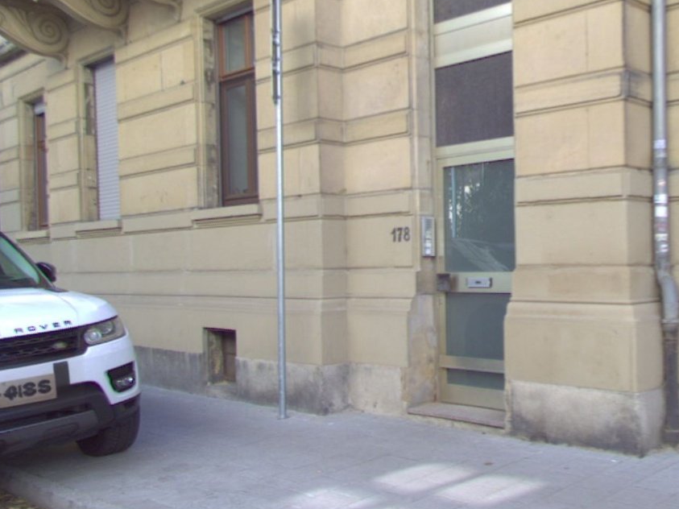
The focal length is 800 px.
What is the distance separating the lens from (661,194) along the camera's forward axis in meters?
5.41

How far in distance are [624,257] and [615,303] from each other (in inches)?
12.4

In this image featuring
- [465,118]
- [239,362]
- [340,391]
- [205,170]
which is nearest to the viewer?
[465,118]

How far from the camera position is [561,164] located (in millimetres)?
5666

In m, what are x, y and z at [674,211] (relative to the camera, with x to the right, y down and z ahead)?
(2.38, -0.30, 5.45)

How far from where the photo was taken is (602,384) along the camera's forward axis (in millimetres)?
5261

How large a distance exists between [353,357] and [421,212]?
4.69 feet

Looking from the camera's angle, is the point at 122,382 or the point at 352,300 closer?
the point at 122,382

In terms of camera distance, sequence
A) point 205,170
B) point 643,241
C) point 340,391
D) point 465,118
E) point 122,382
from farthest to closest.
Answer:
point 205,170 > point 340,391 > point 465,118 > point 122,382 > point 643,241

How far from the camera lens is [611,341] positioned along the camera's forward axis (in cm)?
520

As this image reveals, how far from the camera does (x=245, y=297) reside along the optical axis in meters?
8.24

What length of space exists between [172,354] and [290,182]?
260 cm

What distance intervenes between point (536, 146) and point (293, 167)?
2.59 m

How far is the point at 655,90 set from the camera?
5.45 meters

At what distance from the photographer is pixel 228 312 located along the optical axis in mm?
8375

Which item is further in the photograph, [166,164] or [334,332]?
[166,164]

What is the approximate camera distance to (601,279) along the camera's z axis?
5417mm

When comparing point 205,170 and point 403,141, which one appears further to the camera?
point 205,170

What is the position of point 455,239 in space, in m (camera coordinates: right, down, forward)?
(1.02, -0.13, 6.96)

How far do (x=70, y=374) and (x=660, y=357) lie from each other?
389 centimetres

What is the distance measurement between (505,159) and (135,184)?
17.2 ft

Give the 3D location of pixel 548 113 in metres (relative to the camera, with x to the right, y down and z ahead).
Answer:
(1.54, -1.01, 5.76)

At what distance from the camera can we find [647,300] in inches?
210
